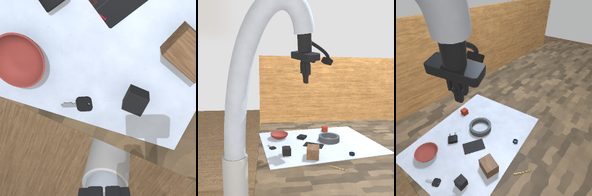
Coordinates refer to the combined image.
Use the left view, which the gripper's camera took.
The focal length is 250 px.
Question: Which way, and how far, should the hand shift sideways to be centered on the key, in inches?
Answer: 1.2 left

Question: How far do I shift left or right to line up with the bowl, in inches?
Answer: 5.1 left

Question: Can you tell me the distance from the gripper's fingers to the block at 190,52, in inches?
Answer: 10.0

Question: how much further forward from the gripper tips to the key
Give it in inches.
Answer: 10.4

